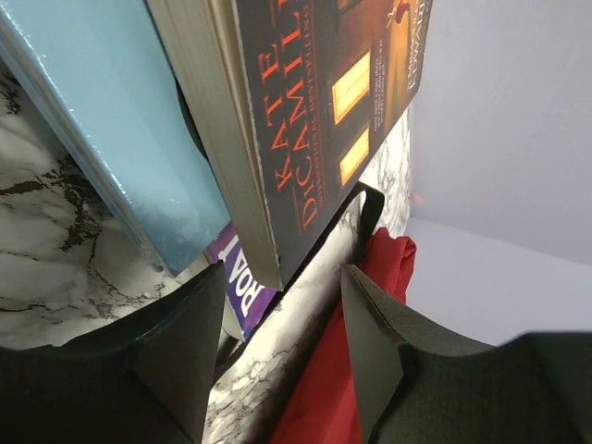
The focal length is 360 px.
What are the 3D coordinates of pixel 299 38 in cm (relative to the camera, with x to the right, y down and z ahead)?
(0.0, -5.1, 9.7)

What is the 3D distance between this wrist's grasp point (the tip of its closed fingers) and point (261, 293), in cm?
6.5

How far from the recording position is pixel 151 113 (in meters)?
0.092

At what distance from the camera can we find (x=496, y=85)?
16.57 inches

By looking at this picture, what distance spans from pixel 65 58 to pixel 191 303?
65 mm

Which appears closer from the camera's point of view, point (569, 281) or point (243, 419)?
point (243, 419)

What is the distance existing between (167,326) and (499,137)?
537 millimetres

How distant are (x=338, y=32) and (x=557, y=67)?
1.208ft

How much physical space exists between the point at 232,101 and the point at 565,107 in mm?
465

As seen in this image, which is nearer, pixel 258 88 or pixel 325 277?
pixel 258 88

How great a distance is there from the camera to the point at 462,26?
1.216 ft

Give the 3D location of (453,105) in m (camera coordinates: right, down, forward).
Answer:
(0.206, -0.161, 0.480)

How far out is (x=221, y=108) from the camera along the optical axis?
89mm

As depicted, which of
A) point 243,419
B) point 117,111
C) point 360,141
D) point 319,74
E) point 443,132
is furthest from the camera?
point 443,132

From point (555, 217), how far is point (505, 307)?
23.7 cm

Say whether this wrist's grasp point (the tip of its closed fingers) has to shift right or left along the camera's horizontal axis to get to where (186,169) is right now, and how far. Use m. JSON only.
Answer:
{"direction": "left", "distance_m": 0.027}

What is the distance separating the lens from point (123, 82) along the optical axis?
0.273 ft

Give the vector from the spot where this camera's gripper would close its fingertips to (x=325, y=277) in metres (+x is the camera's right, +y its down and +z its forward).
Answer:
(0.033, 0.034, 0.222)

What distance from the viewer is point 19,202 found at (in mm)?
95

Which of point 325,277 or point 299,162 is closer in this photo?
point 299,162

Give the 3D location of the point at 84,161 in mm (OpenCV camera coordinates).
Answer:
(-52, -16, 86)

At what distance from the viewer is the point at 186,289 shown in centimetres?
11.2

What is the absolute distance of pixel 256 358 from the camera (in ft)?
0.886

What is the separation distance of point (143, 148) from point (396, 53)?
14.2 centimetres

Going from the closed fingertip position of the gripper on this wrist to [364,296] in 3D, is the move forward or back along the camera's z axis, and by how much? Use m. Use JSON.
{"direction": "back", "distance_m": 0.043}

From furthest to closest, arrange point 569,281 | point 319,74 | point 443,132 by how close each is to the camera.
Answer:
1. point 569,281
2. point 443,132
3. point 319,74

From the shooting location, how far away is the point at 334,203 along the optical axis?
164 mm
